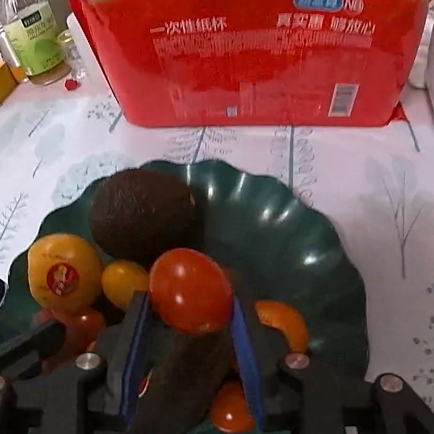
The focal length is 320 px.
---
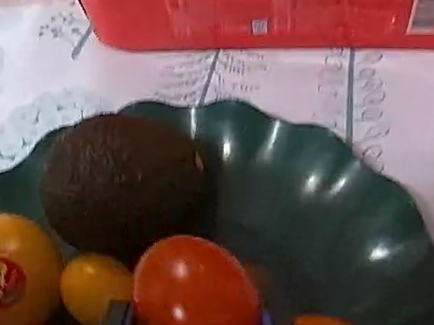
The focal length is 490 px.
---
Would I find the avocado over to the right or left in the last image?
Left
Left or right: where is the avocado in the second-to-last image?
Left
